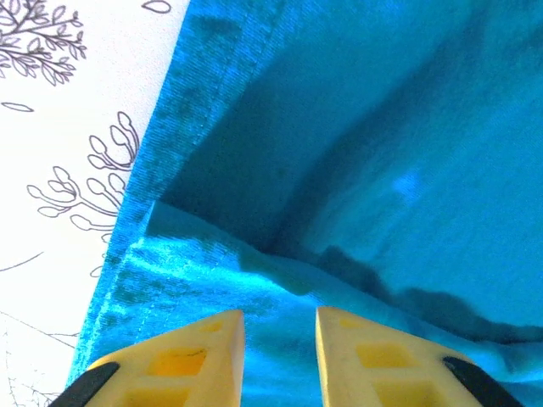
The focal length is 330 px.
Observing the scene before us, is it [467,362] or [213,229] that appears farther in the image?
[213,229]

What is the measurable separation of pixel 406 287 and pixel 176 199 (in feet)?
0.312

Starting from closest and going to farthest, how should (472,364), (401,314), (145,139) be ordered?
(472,364) → (145,139) → (401,314)

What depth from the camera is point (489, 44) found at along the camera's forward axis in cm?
10.0

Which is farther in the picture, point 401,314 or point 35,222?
point 401,314

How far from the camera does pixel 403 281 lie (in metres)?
0.129

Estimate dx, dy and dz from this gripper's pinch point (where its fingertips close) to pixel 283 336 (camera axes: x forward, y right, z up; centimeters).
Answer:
(2.7, 0.2, -1.4)

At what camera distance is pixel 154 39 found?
0.076 metres

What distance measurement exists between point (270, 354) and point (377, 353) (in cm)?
5.9

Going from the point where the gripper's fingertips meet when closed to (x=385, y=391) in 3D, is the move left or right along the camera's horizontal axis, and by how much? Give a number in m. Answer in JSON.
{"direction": "right", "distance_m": 0.018}

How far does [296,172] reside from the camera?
10.1 cm

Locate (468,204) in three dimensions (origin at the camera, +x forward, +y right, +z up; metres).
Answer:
(0.124, 0.073, 0.000)

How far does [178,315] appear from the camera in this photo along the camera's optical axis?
0.341ft

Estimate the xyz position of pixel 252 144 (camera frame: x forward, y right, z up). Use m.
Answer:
(0.093, -0.006, 0.017)

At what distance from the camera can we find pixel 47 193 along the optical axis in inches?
3.24

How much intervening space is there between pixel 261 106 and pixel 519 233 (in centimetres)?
12.4

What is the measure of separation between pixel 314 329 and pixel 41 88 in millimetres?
110

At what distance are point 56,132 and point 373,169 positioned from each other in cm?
8.7

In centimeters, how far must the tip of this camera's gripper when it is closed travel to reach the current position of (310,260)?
2.7

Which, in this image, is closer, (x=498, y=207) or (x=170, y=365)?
(x=170, y=365)

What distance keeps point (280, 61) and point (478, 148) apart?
77mm

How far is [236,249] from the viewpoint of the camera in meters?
0.095

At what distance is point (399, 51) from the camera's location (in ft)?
0.305

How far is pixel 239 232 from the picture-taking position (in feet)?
0.338

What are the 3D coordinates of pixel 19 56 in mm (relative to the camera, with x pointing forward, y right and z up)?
(70, -54, 32)

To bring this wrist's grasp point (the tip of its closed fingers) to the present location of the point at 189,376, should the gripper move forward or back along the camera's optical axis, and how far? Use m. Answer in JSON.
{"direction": "back", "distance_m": 0.034}

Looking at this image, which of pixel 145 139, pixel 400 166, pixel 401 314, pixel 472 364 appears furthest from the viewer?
pixel 401 314
